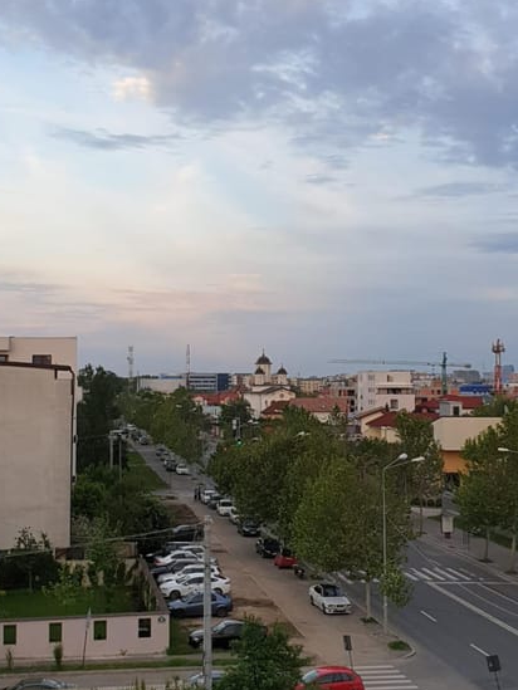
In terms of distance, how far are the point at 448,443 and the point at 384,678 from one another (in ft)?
161

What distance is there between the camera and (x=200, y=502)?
215ft

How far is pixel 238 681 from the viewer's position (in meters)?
19.6

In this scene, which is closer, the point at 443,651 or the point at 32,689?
the point at 32,689

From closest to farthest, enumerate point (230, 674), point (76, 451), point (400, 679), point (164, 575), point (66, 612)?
point (230, 674)
point (400, 679)
point (66, 612)
point (164, 575)
point (76, 451)

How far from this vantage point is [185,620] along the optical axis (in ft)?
102

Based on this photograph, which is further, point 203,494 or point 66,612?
point 203,494

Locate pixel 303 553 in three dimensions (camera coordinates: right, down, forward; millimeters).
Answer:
(1617, 7567, 32032)

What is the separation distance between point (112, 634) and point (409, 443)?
36.3 meters

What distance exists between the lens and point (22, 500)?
38205mm

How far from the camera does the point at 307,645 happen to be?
28.0 meters

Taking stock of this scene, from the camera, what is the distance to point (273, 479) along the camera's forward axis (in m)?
44.5

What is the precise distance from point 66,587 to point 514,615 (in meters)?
16.1

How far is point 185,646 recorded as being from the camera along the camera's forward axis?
28.0m

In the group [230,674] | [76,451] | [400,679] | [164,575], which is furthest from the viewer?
[76,451]

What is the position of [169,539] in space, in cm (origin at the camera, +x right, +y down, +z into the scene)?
(-462, 1002, 4547)

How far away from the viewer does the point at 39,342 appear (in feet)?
199

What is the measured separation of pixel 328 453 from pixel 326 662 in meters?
17.1

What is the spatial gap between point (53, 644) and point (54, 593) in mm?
6129

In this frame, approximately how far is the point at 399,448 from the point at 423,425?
8.20ft

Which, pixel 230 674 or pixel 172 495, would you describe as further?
pixel 172 495

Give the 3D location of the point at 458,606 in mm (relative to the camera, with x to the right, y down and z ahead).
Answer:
(7571, 9941, 33518)

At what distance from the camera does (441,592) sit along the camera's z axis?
36.1 metres
